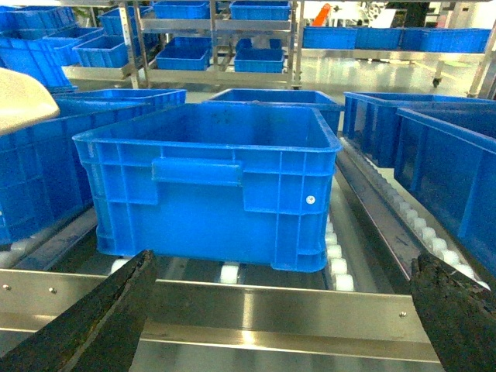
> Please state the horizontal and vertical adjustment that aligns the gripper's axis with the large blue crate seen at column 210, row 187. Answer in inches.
2.5 to the left, then 4.3 down
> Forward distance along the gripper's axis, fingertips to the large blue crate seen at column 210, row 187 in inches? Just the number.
9.6
